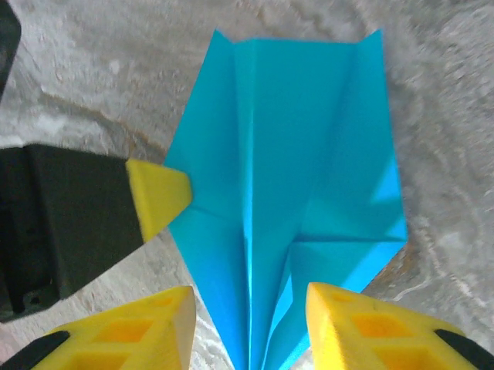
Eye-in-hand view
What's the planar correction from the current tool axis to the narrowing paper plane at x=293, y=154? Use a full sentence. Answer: Aligning the claw with the narrowing paper plane at x=293, y=154 in the end effector's frame takes 2.1 cm to the right and 2.3 cm up.
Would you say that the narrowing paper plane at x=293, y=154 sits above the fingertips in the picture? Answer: Yes.
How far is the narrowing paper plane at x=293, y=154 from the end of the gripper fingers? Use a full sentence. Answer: The narrowing paper plane at x=293, y=154 lies roughly 7.6 cm from the fingertips.
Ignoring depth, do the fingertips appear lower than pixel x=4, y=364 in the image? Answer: No.
